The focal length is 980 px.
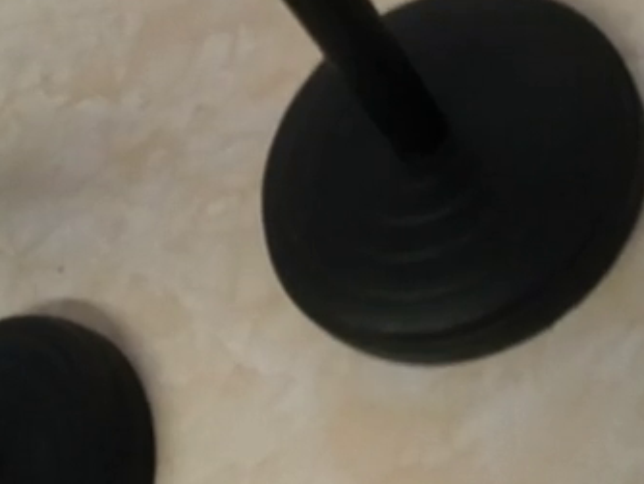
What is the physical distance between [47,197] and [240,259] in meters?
0.099

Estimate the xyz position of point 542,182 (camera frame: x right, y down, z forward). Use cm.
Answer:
(5.5, -1.5, 24.0)

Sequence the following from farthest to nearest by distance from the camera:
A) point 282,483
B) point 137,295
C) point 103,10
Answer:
point 103,10
point 137,295
point 282,483

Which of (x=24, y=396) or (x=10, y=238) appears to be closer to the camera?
(x=24, y=396)

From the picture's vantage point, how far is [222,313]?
295 mm

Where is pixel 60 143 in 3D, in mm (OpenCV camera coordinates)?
(-99, -37, 368)

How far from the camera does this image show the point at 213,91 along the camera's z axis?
33.7 centimetres

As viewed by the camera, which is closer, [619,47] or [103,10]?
[619,47]

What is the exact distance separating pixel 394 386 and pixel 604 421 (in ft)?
0.188

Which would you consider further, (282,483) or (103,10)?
(103,10)

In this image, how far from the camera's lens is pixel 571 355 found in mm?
236

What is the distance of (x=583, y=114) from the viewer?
24.3 cm

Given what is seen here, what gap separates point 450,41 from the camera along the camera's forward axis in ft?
0.899

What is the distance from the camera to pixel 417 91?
24.1 cm

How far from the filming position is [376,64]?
223 mm

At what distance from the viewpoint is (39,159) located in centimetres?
37.1

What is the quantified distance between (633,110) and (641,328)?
0.055 metres

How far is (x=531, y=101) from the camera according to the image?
0.251 meters

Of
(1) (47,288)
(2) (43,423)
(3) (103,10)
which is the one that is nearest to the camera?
(2) (43,423)

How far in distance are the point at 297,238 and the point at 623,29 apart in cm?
11.0

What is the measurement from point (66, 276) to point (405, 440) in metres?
0.145

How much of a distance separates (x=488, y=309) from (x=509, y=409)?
1.00 inches

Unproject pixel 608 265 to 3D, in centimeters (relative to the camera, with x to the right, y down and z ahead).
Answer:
(7.0, 0.6, 23.6)
